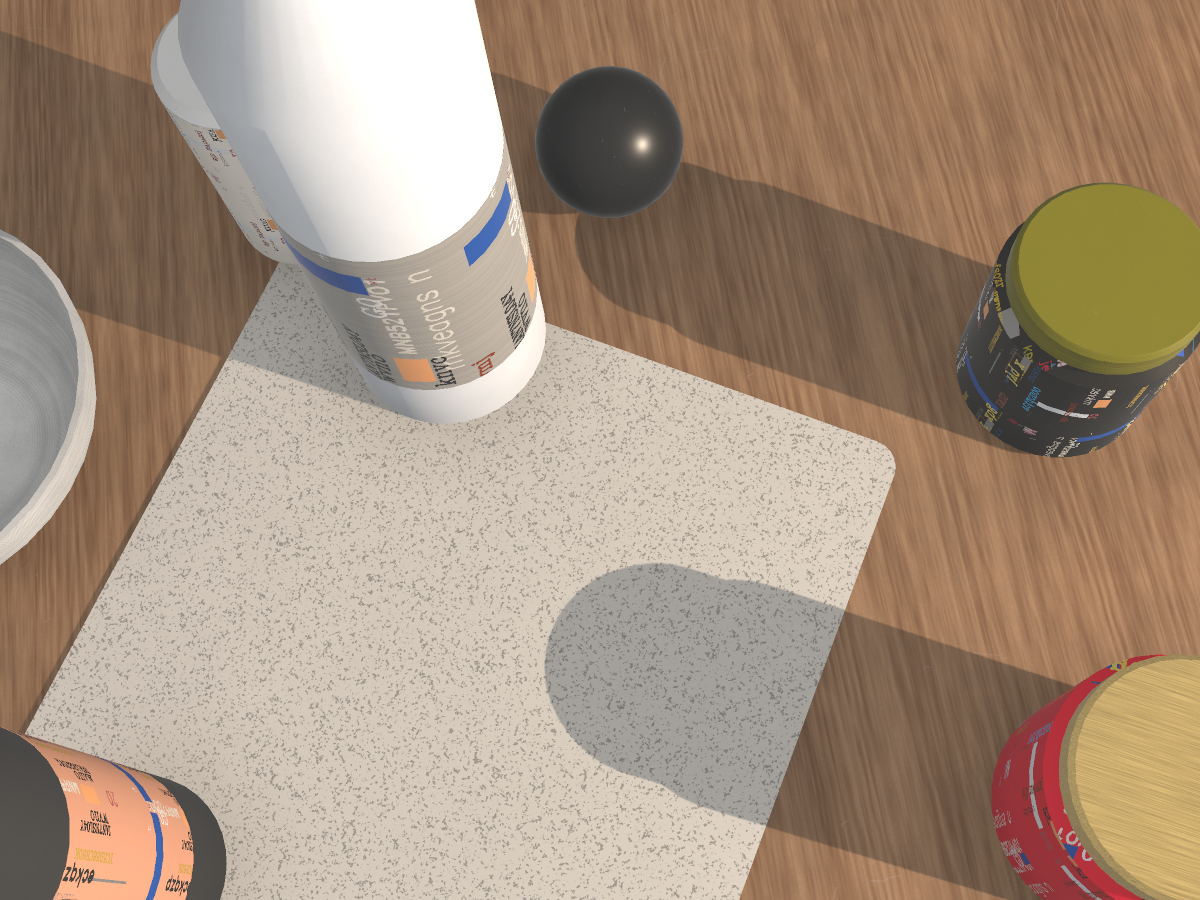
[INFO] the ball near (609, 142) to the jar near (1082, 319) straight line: 0.209 meters.
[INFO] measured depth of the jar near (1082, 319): 0.503 meters.
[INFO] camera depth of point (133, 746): 0.571 meters.
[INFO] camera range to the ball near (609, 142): 0.586 meters.
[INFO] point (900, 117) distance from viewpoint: 0.653 meters.
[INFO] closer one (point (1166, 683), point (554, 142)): Point (1166, 683).
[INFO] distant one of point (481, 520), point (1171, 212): Point (481, 520).
